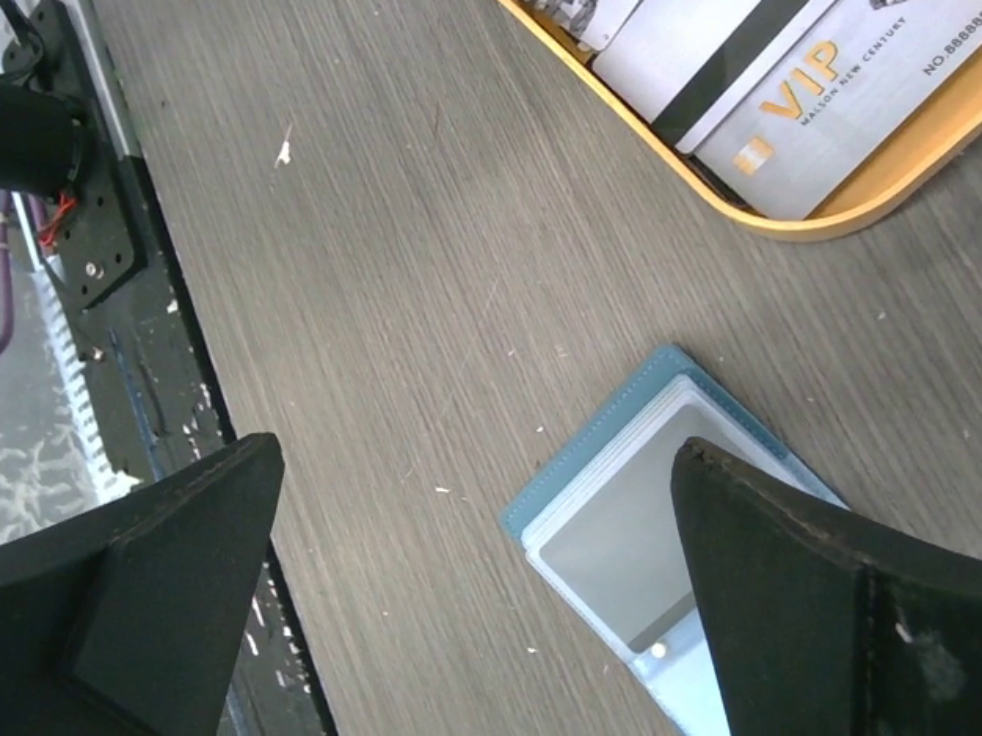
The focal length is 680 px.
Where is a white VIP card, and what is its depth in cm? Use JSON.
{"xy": [872, 60], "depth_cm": 20.2}
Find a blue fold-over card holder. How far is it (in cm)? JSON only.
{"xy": [592, 523], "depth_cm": 25.7}
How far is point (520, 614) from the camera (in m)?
0.291
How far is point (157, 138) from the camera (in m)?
0.401
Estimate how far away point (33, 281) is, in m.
0.465
